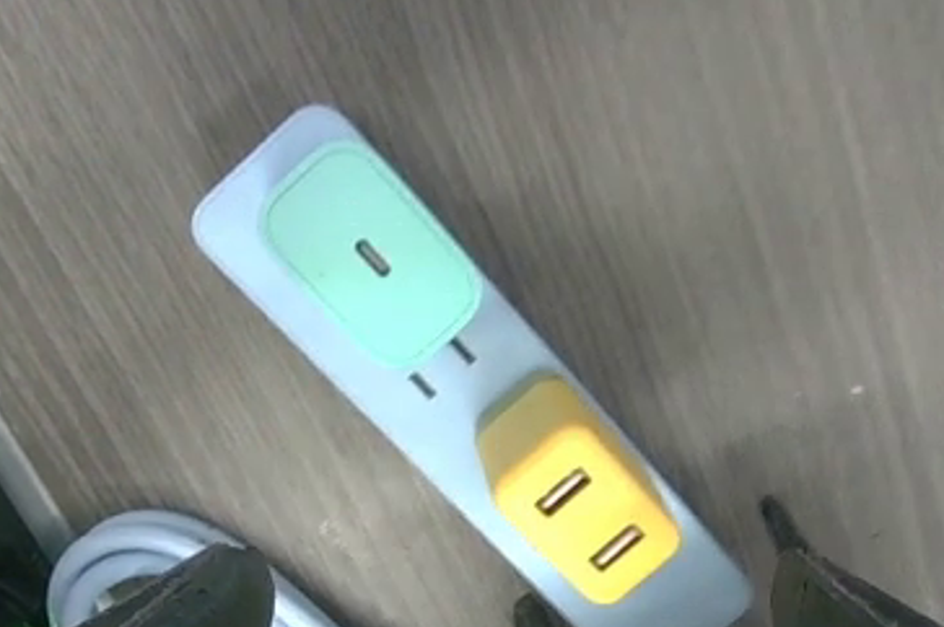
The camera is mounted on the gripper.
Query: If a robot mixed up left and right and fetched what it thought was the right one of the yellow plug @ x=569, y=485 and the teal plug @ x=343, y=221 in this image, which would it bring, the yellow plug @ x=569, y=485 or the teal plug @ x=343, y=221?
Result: the teal plug
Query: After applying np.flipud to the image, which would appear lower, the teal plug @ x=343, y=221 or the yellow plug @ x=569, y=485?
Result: the teal plug
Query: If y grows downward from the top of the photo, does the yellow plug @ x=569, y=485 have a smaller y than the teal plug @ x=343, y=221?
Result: no
